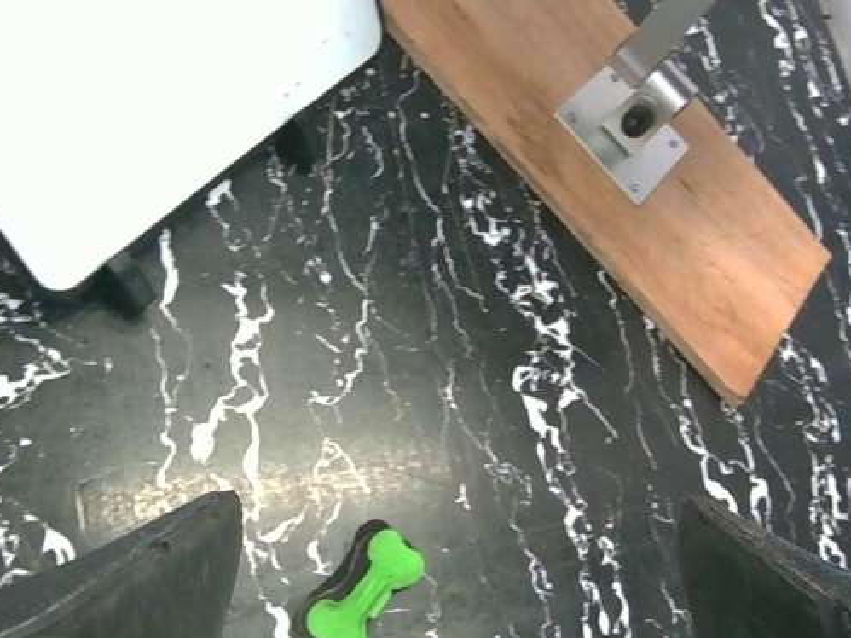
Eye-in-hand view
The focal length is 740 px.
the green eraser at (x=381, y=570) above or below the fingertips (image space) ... below
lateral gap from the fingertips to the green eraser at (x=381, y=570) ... 44 mm to the left
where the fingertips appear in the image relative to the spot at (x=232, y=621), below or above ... above
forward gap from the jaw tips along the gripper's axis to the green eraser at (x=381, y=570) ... 113 mm
